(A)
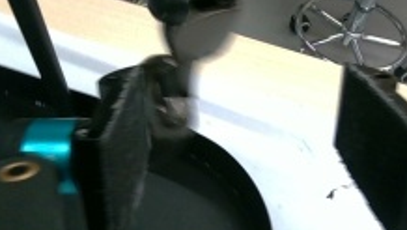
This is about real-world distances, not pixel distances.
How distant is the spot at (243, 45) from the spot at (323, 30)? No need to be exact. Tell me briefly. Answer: It comes to 1008 millimetres.
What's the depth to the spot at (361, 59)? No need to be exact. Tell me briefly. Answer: Close to 1199 millimetres.
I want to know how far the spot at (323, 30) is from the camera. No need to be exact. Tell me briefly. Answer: The depth is 1274 millimetres.
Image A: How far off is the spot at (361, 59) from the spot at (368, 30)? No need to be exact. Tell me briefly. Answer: ~150 millimetres
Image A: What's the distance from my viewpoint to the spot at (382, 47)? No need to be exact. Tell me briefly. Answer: I'd estimate 1250 millimetres.
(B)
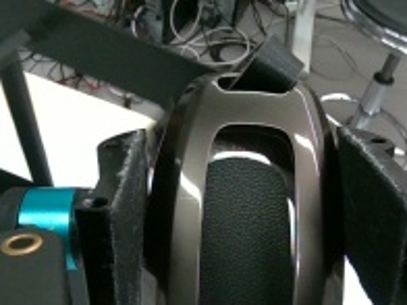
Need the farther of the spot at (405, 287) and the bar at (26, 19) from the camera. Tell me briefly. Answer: The bar at (26, 19) is the farther one.
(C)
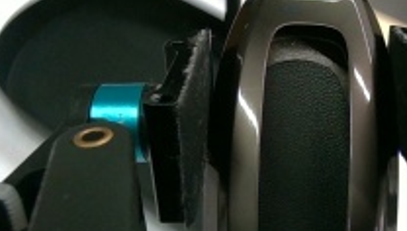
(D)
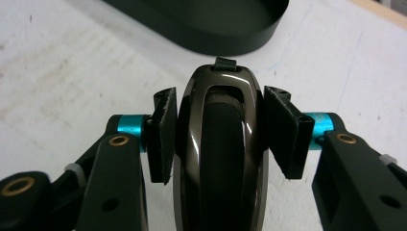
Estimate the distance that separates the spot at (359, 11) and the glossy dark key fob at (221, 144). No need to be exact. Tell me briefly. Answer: It's about 315 millimetres.
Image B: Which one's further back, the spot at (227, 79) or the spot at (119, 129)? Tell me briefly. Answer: The spot at (119, 129) lies farther out.
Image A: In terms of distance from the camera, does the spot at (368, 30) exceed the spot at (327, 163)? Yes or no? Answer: yes
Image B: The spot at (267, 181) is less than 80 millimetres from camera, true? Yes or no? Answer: no
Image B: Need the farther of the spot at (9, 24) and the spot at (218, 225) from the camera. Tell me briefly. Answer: The farther one is the spot at (9, 24).
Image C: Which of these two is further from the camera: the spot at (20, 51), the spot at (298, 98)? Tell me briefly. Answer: That's the spot at (20, 51).
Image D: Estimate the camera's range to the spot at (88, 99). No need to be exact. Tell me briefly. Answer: 171 millimetres or so.
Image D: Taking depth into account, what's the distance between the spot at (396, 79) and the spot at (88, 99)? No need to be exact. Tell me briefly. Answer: Roughly 318 millimetres.
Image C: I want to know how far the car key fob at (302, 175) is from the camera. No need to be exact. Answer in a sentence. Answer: The camera is 93 millimetres from the car key fob at (302, 175).
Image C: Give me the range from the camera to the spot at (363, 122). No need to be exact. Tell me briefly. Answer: Roughly 93 millimetres.
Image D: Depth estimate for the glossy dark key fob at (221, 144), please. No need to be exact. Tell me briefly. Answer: Roughly 94 millimetres from the viewpoint.
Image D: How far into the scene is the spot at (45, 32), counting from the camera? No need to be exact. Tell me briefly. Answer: It's 194 millimetres away.
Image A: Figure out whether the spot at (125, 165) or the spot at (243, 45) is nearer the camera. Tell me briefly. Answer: The spot at (125, 165) is in front.
